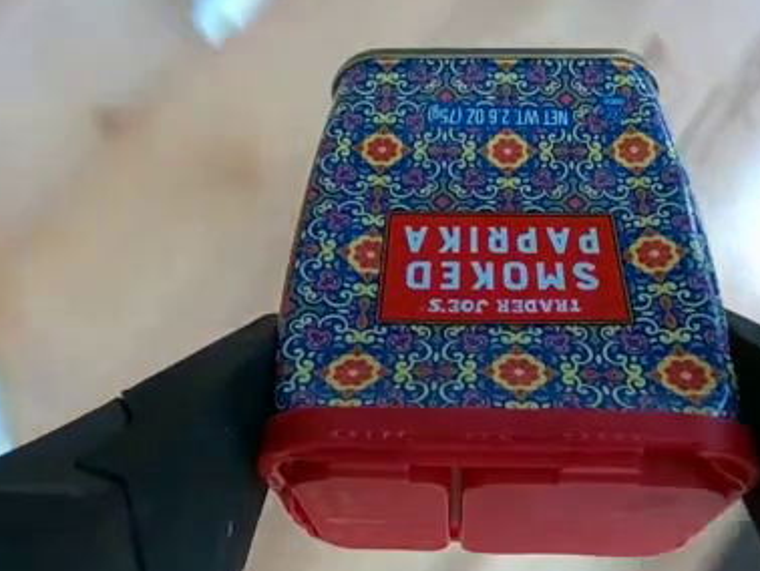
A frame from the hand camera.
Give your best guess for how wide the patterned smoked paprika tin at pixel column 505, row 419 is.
6.3 cm
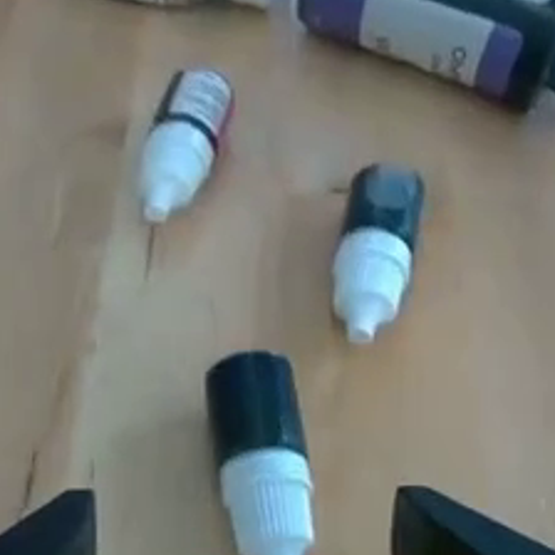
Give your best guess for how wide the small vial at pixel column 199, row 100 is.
1.8 cm
